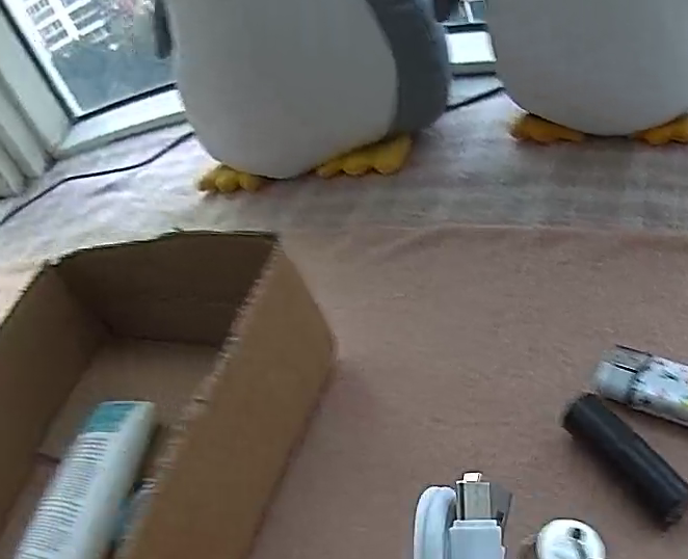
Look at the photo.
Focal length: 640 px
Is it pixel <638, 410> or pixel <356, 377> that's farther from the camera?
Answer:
pixel <356, 377>
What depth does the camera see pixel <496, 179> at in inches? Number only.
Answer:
13.5
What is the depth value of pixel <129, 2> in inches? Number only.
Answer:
21.8
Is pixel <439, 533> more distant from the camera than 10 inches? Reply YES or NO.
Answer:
NO
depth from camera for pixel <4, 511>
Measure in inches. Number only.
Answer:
11.4
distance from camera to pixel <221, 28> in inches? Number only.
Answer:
14.1
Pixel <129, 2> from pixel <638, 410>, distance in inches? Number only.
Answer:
22.3
